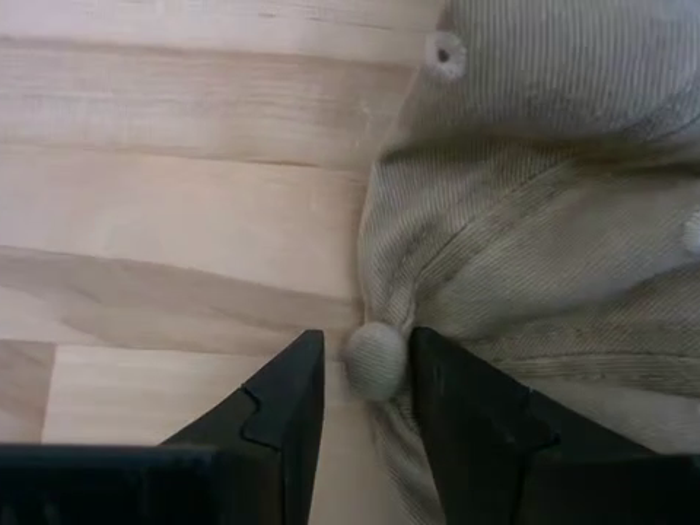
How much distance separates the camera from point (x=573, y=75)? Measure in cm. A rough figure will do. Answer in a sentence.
Looking through the camera, point (x=573, y=75) is about 9 centimetres away.
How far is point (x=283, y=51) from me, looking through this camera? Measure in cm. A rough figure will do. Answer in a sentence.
The distance from the camera to point (x=283, y=51) is 12 centimetres.
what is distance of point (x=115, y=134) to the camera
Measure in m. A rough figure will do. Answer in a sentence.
In camera coordinates, point (x=115, y=134) has a depth of 0.11 metres.
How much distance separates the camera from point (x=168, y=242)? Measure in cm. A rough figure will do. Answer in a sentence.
From the viewpoint of this photo, point (x=168, y=242) is 10 centimetres away.
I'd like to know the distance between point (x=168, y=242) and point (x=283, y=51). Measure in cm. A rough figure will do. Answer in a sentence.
distance from point (x=168, y=242) to point (x=283, y=51) is roughly 6 centimetres
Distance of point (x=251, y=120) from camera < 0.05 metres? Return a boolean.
False
